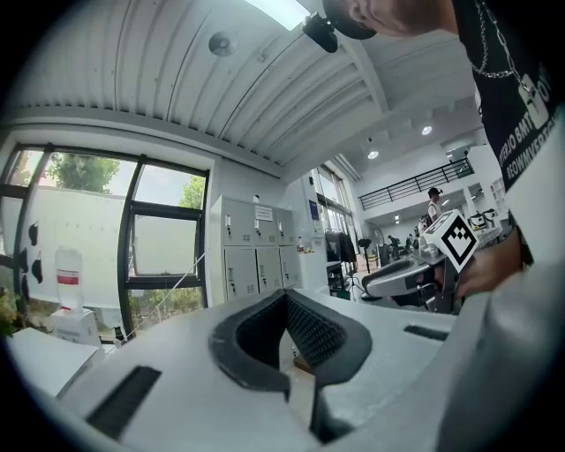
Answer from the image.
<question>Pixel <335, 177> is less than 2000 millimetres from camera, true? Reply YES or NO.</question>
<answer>NO</answer>
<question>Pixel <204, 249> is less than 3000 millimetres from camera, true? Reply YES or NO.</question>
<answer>YES</answer>
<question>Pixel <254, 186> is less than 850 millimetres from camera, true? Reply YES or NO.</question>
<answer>NO</answer>
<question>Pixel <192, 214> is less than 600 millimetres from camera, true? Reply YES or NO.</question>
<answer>NO</answer>
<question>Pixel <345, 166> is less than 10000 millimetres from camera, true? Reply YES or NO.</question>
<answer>YES</answer>
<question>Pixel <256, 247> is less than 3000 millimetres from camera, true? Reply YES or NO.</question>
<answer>YES</answer>
